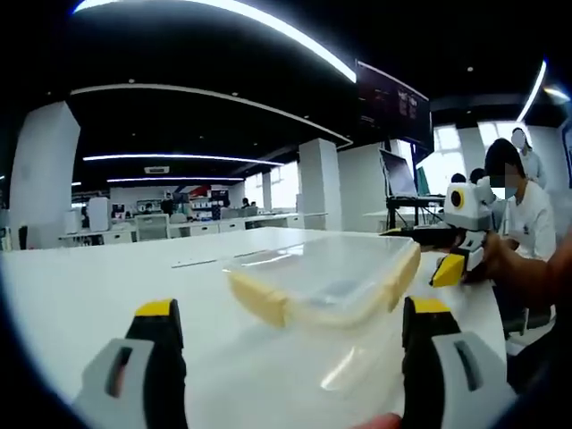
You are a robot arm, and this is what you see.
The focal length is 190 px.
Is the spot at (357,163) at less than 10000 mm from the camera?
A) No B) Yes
B
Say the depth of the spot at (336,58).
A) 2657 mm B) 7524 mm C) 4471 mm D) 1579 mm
D
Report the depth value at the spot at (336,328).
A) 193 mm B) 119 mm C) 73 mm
C
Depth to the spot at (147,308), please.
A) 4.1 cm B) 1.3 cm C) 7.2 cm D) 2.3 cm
C
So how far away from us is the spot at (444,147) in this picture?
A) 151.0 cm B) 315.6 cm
B
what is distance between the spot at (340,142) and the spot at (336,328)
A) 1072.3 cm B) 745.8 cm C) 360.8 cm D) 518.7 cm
D
